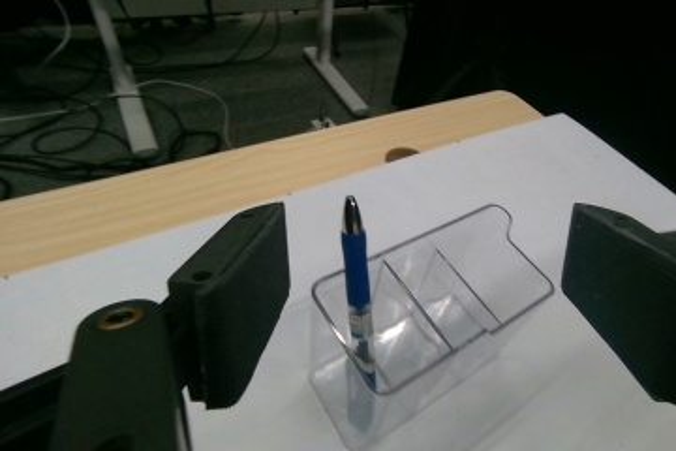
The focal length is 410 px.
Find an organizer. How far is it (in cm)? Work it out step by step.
Pixel: (457, 284)
Edge pixels: (310, 383), (523, 255)
Size in the image = √((523 − 310)² + (383 − 255)²) = 249 px
Real size ≈ 15.4 cm
Depth = focal length × real size / size in the image = 410 × 15.4 / 249 = 25.4 cm
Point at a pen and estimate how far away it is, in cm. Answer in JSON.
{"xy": [352, 233], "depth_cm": 18.0}
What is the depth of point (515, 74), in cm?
130.6
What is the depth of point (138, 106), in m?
1.36
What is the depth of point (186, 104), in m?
1.48
